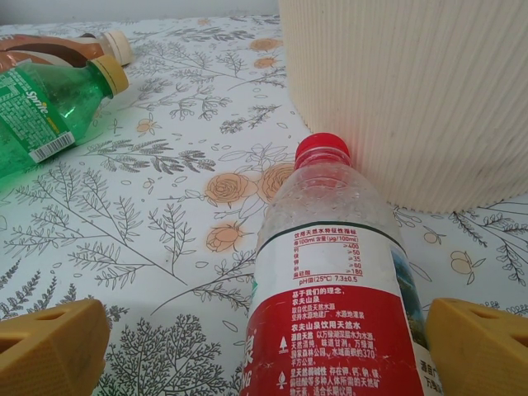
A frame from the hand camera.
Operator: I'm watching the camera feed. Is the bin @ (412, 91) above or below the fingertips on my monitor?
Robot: Above
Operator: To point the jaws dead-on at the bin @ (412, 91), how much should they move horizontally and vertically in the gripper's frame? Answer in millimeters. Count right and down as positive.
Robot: 62, -52
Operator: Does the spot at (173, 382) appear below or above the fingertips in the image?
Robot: Below
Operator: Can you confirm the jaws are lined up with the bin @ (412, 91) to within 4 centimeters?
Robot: No
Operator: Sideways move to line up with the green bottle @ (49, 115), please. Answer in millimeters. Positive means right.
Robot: -151
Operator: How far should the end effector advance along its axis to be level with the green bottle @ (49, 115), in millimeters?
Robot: 158
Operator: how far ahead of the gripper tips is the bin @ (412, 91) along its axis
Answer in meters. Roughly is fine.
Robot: 0.07
